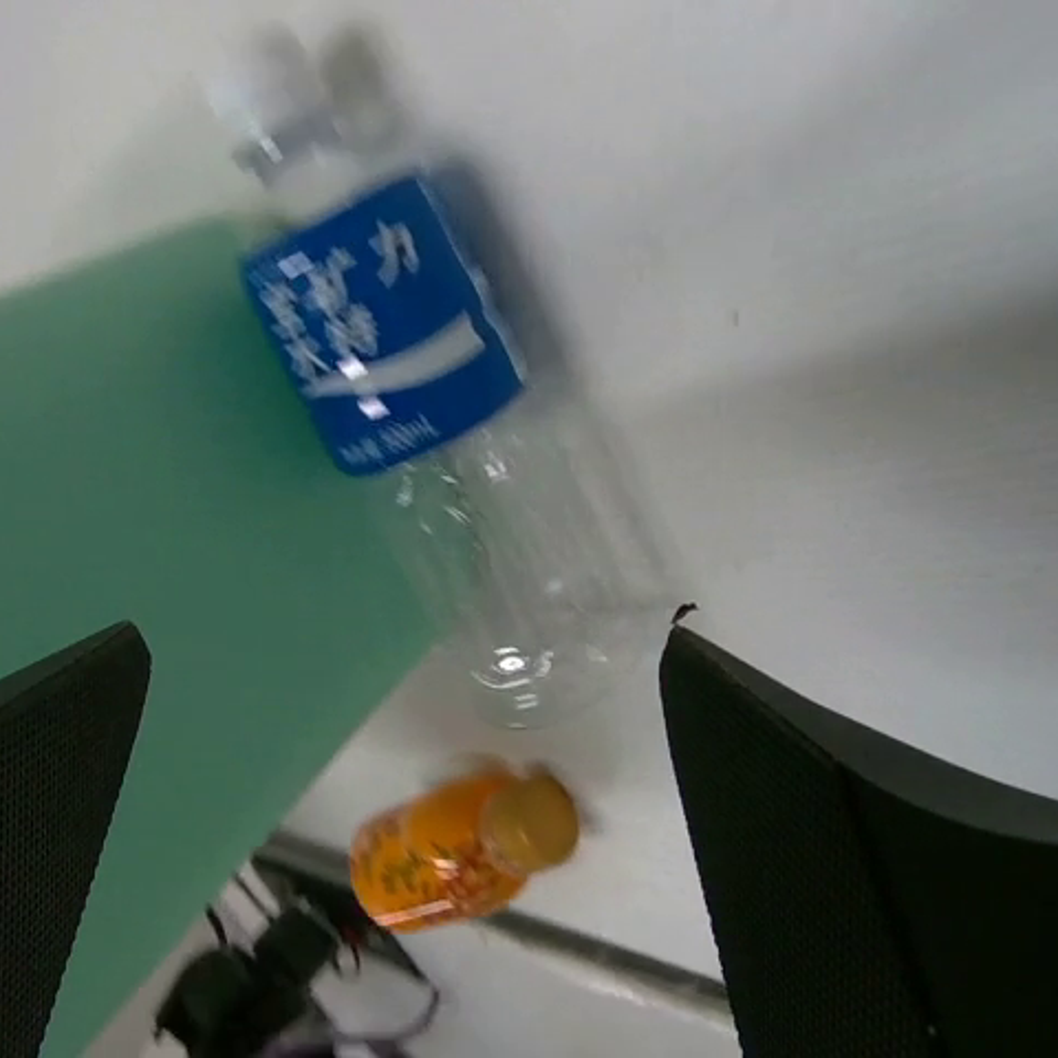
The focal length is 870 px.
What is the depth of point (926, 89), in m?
0.166
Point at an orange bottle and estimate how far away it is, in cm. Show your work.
Pixel: (446, 858)
Edges: (436, 790), (494, 909)
Apparent size = √((494 - 436)² + (909 - 790)²) = 132 px
Actual size ≈ 6.0 cm
Distance from the camera = focal length · actual size / apparent size = 870 · 6.0 / 132 = 39.5 cm
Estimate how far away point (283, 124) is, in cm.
22.6
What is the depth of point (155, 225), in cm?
34.5
